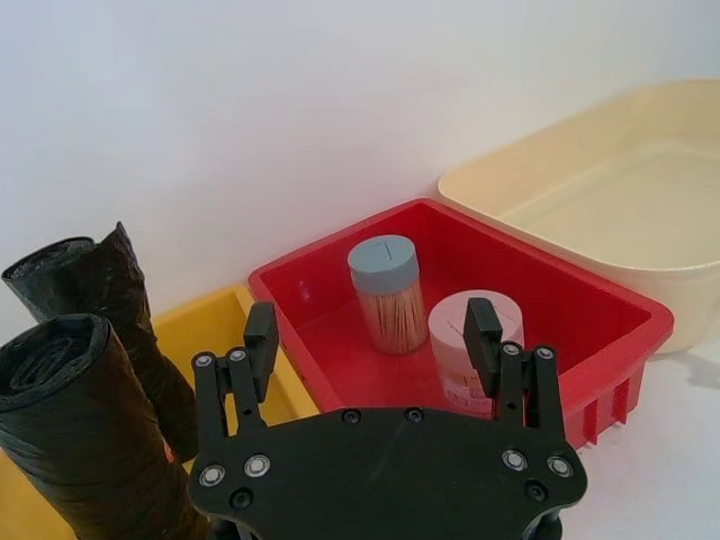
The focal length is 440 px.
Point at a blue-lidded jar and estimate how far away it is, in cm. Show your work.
Pixel: (385, 295)
Opposite edges: (376, 236), (405, 353)
Span in the image = √((405 - 376)² + (353 - 236)²) = 121 px
Actual span ≈ 9.4 cm
Distance from the camera = focal length × actual span / span in the image = 440 × 9.4 / 121 = 34.2 cm
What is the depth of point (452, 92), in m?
0.437
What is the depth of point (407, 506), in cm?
9.6
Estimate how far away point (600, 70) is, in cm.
52.6
